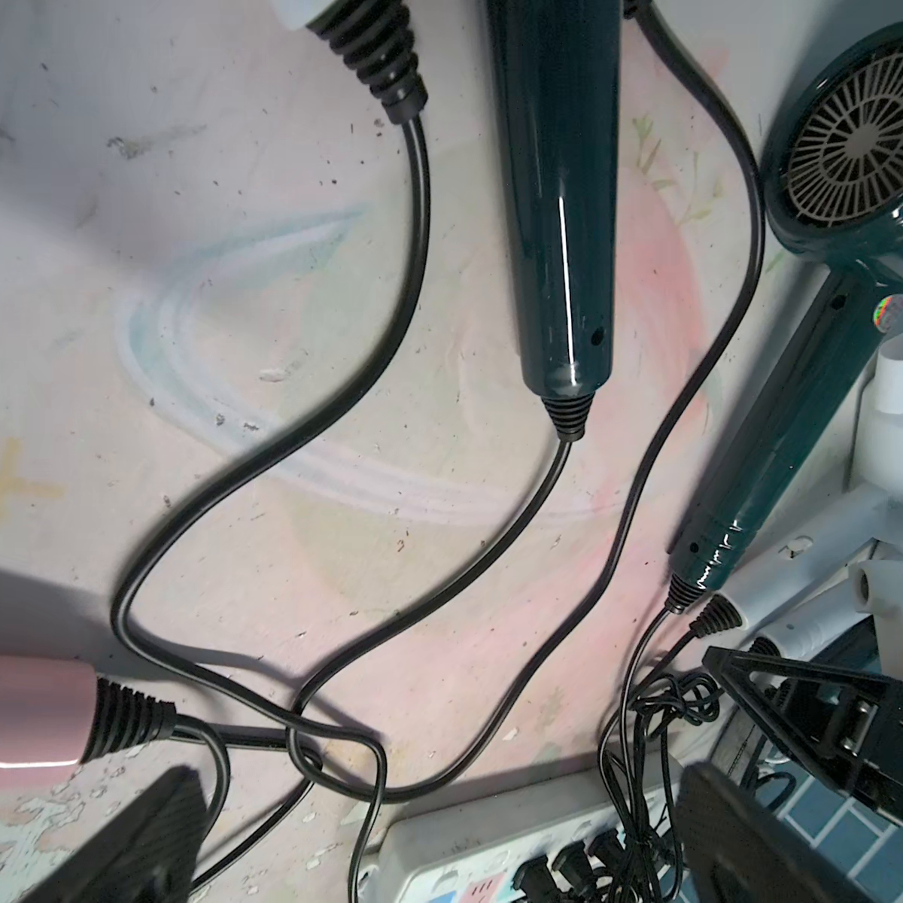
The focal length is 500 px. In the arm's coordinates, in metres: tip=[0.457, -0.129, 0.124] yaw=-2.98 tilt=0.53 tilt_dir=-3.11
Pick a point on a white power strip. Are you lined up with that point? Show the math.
White power strip: at (453, 854)
Spot straight below the gripper: (289, 496)
Gap right in the image ≈ 0.050 m
Gap up in the image ≈ -0.226 m
Image right, in the arm's axes = (cos(yaw), sin(yaw)) = (cos(-2.98), sin(-2.98)) = (-0.987, -0.161)
Image up, in the arm's axes = (-sin(yaw), cos(yaw)) = (0.161, -0.987)
Move = gap right · image right + gap up · image up = 0.050 · (-0.987, -0.161) + (-0.226) · (0.161, -0.987) = (-0.086, 0.215) m
Target = tip + move = (0.457, -0.129) + (-0.086, 0.215) = (0.371, 0.086) m
Length of the move = √((-0.086)² + 0.215²) = 0.232 m
Lined up (within 0.02 m)? 0.232 ≥ 0.02, so no
